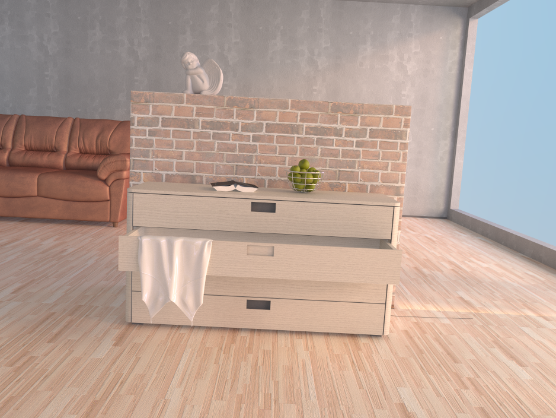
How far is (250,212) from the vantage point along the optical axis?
7.41 ft

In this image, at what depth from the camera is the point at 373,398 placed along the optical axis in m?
1.79

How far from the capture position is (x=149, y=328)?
2319mm

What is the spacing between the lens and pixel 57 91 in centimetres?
620

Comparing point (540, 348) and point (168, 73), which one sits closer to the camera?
point (540, 348)

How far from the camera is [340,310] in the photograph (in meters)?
2.32

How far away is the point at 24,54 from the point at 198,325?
5.17 meters

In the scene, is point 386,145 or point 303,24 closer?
point 386,145

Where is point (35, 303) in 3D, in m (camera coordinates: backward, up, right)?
(-2.56, -0.46, -1.19)

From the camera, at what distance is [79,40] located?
20.1 ft

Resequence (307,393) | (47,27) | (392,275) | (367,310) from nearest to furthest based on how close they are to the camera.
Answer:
1. (307,393)
2. (392,275)
3. (367,310)
4. (47,27)

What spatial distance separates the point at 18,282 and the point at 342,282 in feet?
5.96

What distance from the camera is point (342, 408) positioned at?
1.71 m

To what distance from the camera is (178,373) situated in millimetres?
1891

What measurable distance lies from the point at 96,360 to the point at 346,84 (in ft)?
16.2

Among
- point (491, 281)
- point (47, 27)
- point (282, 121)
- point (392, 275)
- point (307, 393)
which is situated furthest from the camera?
point (47, 27)

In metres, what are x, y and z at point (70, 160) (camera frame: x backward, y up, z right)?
(-5.17, 0.48, -2.04)

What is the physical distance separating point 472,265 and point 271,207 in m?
2.24

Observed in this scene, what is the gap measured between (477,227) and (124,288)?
3.91 m

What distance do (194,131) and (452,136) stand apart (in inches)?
175

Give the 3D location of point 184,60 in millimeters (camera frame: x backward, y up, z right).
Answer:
(-2679, 755, -478)

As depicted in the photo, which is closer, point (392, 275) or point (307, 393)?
point (307, 393)

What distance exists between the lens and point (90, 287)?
9.39 feet
